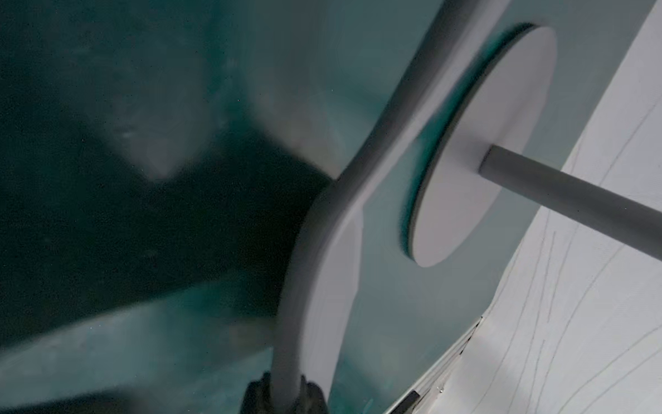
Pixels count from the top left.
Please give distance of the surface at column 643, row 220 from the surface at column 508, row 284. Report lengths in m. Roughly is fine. about 0.45 meters
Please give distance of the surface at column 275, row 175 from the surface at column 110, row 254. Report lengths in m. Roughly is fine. about 0.05 meters
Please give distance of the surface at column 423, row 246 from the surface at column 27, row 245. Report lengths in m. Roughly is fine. about 0.19 meters
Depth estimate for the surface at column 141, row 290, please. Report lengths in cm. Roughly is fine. about 9 centimeters
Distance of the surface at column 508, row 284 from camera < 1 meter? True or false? true
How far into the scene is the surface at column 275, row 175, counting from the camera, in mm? about 106 millimeters
